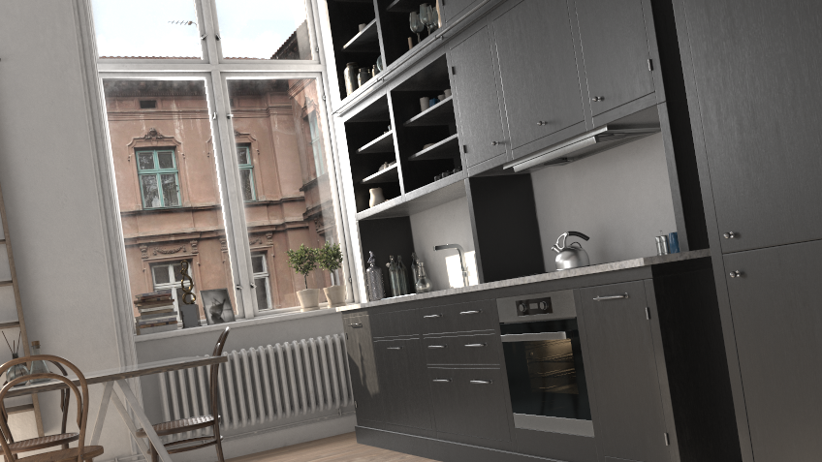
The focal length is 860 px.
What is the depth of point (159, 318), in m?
6.006
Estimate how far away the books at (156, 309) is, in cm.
602.0
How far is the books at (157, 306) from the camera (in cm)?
601.4
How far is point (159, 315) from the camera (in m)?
6.000
